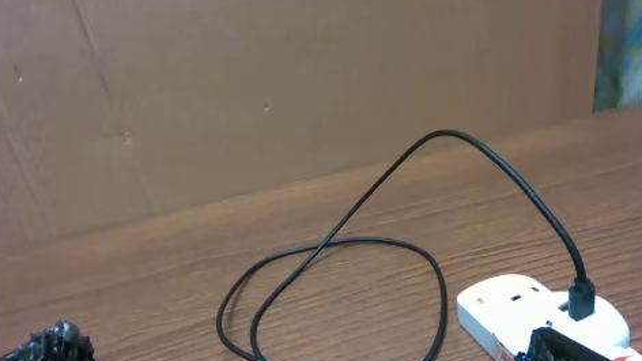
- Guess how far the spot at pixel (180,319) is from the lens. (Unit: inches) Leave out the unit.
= 16
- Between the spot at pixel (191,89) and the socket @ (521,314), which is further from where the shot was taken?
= spot at pixel (191,89)
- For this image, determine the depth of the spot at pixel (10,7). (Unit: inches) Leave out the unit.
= 21
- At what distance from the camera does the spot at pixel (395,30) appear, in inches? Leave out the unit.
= 23
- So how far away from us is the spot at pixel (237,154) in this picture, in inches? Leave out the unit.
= 25
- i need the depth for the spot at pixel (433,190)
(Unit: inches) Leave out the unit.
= 21
